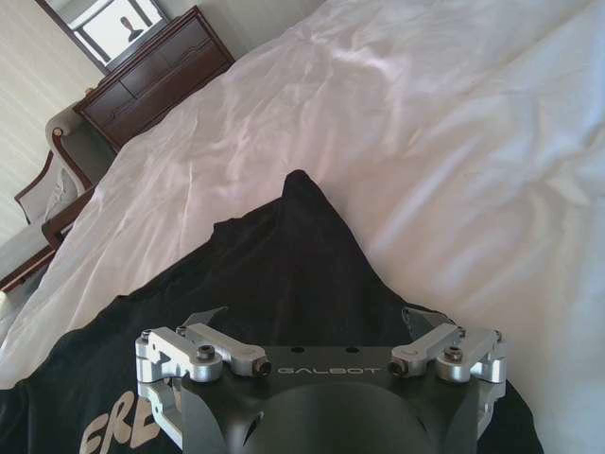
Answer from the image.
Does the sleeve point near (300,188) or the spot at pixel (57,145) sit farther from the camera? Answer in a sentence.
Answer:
As for the sleeve point near (300,188) and the spot at pixel (57,145), the farther away is the spot at pixel (57,145).
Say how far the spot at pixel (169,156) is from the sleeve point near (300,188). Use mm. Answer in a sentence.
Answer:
Taking depth into account, the spot at pixel (169,156) and the sleeve point near (300,188) are 551 mm apart.
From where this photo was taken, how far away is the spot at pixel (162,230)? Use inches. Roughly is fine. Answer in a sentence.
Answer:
Seen from the camera, the spot at pixel (162,230) lies at a depth of 23 in.
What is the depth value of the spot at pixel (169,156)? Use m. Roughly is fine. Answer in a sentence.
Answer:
The spot at pixel (169,156) sits 0.83 m from the camera.
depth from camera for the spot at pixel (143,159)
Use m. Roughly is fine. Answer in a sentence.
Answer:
The distance from the camera to the spot at pixel (143,159) is 1.08 m.
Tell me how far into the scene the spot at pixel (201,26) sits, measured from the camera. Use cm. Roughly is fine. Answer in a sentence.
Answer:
Looking through the camera, the spot at pixel (201,26) is about 241 cm away.
